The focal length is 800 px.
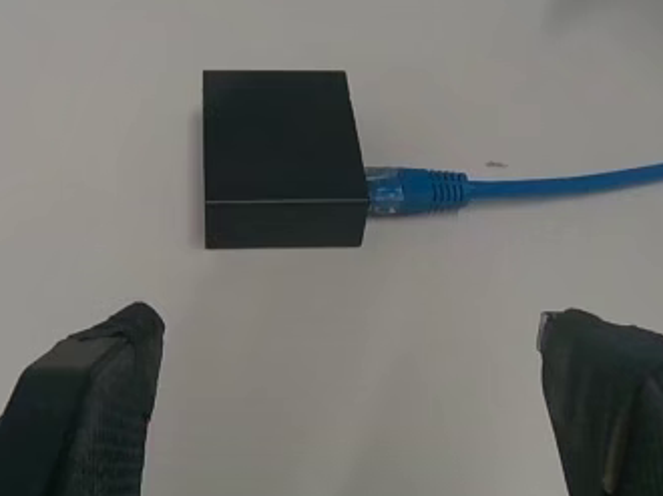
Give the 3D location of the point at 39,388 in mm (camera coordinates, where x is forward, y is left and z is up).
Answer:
(73, 28, -13)

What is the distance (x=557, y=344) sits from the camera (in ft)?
0.321

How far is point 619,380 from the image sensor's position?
80 millimetres

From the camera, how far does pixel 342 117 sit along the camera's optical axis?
223mm

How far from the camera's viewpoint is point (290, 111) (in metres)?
0.223

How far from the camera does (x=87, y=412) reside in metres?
0.071

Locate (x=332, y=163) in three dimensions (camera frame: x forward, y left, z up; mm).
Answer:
(212, 0, 22)

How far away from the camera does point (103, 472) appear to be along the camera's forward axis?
0.073 metres

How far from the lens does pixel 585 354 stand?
89mm

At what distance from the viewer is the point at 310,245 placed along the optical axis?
0.722ft

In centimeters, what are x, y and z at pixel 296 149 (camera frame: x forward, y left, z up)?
(21.4, 1.0, 2.6)

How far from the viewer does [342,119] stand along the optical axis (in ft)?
0.729
